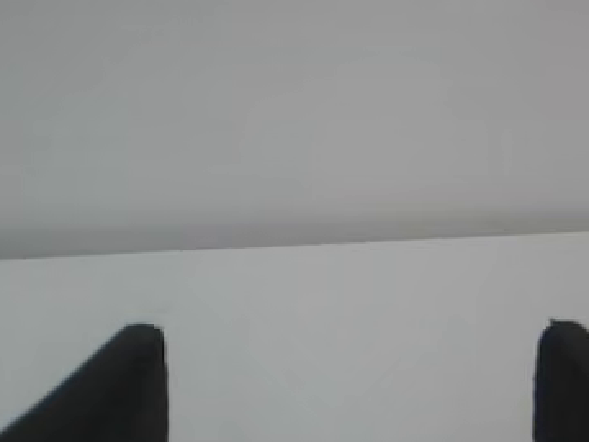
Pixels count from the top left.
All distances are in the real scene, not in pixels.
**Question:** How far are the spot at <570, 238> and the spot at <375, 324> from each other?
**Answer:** Around 172 mm, point to point.

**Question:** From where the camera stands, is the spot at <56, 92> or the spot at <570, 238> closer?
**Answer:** The spot at <56, 92> is closer.

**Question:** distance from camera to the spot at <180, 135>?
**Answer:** About 531 mm.

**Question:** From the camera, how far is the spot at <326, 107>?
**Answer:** Close to 520 mm.

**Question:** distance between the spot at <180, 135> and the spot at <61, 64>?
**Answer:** Looks like 87 mm.

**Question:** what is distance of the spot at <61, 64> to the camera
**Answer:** 485 mm from the camera.

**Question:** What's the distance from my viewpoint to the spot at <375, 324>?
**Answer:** I'd say 512 mm.

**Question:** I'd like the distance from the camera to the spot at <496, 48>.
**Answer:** About 493 mm from the camera.

